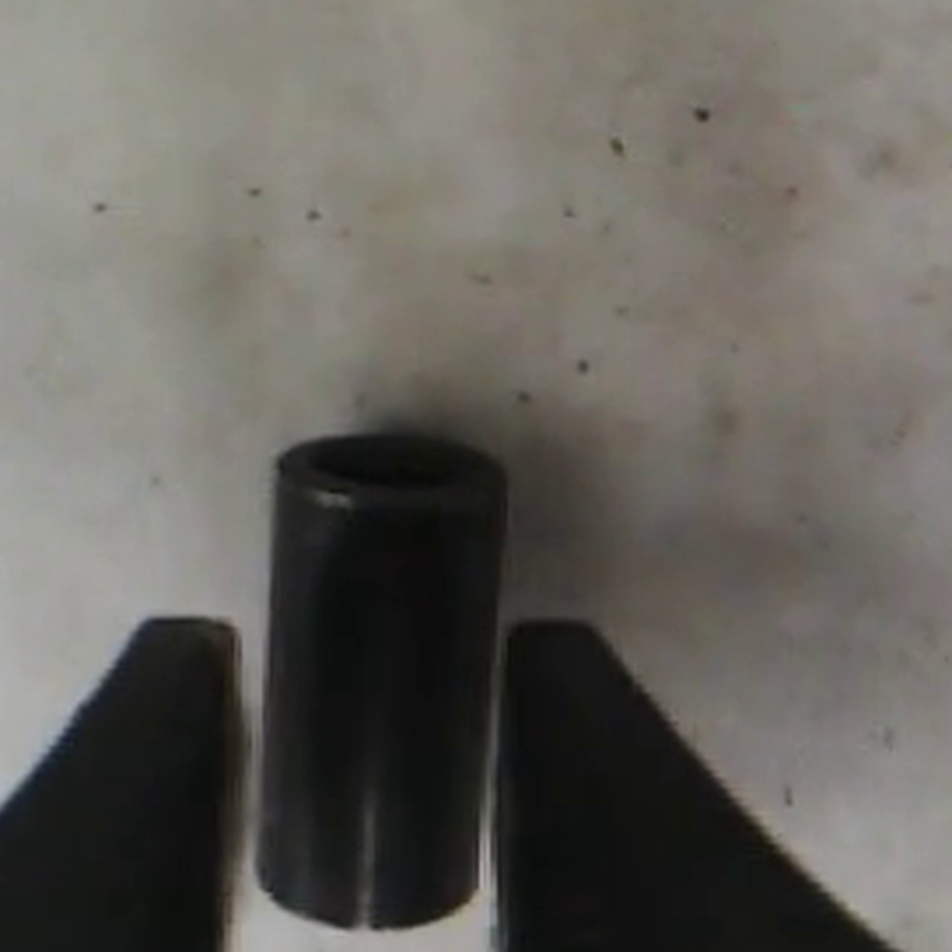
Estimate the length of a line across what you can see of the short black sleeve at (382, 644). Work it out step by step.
True size ≈ 3.7 cm
Opposite edges: (367, 930), (393, 437)
Size in the image = √((393 - 367)² + (930 - 437)²) = 494 px
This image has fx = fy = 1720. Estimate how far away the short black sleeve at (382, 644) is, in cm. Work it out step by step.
Depth = focal length · true size / size in the image = 1720 · 3.7 / 494 = 12.9 cm
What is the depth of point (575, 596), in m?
0.14
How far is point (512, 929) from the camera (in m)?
0.11
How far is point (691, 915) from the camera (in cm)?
7.9
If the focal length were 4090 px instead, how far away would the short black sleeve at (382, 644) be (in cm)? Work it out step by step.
Depth = focal length · true size / size in the image = 4090 · 3.7 / 494 = 30.6 cm
